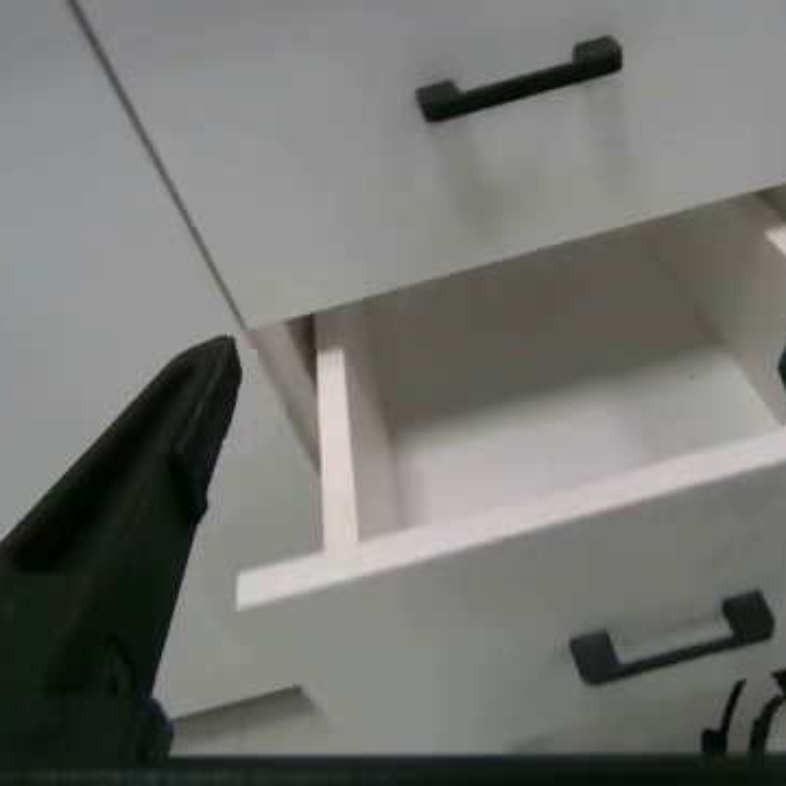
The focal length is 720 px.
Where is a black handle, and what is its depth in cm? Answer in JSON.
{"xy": [446, 101], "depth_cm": 35.0}
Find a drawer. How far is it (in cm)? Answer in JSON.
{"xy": [352, 199], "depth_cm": 39.3}
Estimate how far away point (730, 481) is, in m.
0.303
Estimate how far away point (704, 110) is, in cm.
39.8
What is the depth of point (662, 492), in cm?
30.2
